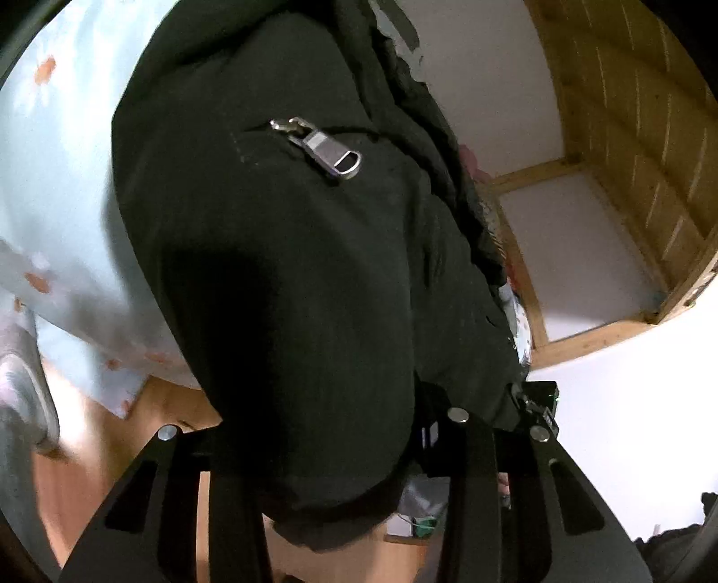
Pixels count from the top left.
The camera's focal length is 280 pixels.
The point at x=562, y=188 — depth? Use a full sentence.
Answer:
Relative to the camera, the point at x=562, y=188 sits at a depth of 116.5 cm.
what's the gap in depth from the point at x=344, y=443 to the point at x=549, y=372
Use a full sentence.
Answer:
The difference in camera distance, the point at x=549, y=372 minus the point at x=344, y=443, is 84.9 cm.
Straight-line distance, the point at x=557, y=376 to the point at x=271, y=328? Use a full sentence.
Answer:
The real-world distance between the point at x=557, y=376 and the point at x=271, y=328 is approximately 125.7 cm.
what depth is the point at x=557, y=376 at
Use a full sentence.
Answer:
Seen from the camera, the point at x=557, y=376 lies at a depth of 89.2 cm.
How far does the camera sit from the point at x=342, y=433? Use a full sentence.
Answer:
From the viewpoint of this photo, the point at x=342, y=433 is 7.1 cm away.
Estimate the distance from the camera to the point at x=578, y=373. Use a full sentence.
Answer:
The z-distance from the camera to the point at x=578, y=373 is 84.4 cm.
